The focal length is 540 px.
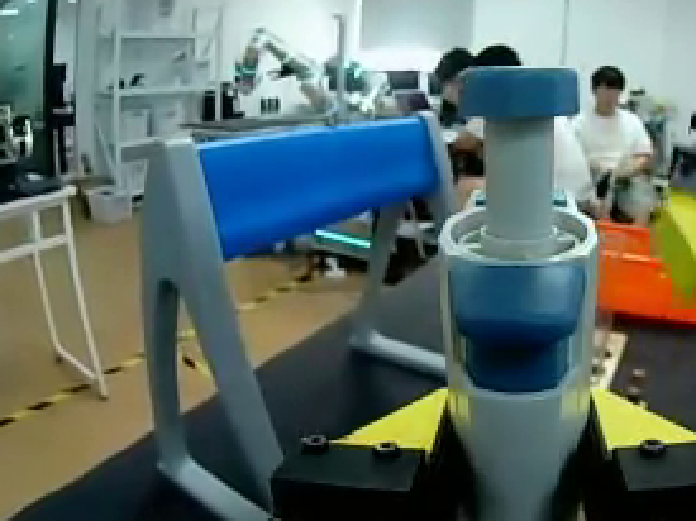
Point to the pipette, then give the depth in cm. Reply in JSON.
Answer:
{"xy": [520, 367], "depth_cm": 8.9}

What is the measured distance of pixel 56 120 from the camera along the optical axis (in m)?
5.007

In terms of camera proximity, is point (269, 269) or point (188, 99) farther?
point (188, 99)

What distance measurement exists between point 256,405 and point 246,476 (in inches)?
6.11

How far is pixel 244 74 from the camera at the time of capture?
9.814 ft

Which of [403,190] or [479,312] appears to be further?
[403,190]

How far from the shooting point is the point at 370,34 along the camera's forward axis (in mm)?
5950

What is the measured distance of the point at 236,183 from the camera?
316mm

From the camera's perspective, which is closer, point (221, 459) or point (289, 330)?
point (221, 459)

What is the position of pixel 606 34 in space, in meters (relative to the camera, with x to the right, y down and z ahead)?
(2.475, -2.257, 4.533)

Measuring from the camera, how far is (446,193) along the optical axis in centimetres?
49.7

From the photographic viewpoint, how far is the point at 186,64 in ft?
15.348

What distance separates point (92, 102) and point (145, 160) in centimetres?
75.9

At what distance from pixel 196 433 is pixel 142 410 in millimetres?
1469

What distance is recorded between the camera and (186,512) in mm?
380

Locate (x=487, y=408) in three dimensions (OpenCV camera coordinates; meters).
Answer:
(0.024, 0.028, 0.095)

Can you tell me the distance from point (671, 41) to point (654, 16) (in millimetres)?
315

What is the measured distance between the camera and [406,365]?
0.584m
